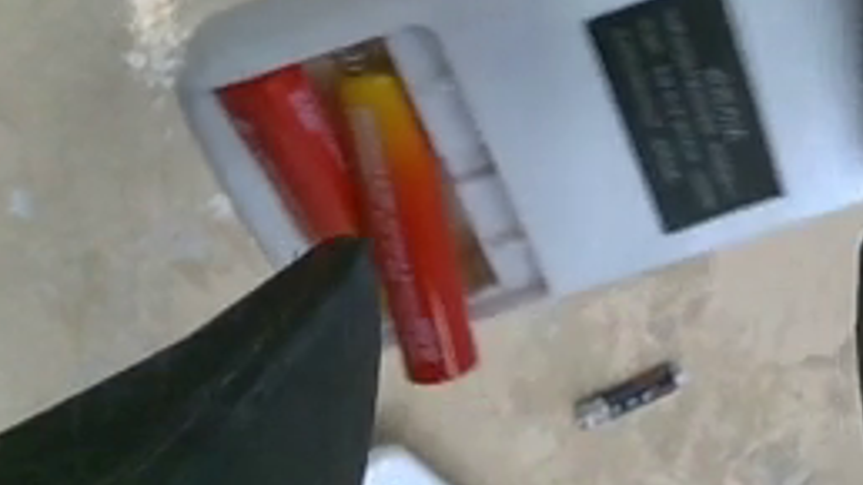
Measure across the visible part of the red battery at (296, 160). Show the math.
Actual span ≈ 1.0 cm
Endpoints: (269, 178), (340, 134)
Apparent span = √((340 - 269)² + (178 - 134)²) = 84 px
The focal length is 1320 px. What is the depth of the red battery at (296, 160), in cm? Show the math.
Distance from the camera = focal length × actual span / apparent span = 1320 × 1.0 / 84 = 15.7 cm
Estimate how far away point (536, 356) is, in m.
0.46
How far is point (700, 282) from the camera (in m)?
0.49
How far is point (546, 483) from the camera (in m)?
0.49
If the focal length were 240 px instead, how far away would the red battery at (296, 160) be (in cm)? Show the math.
Distance from the camera = focal length × actual span / apparent span = 240 × 1.0 / 84 = 2.9 cm
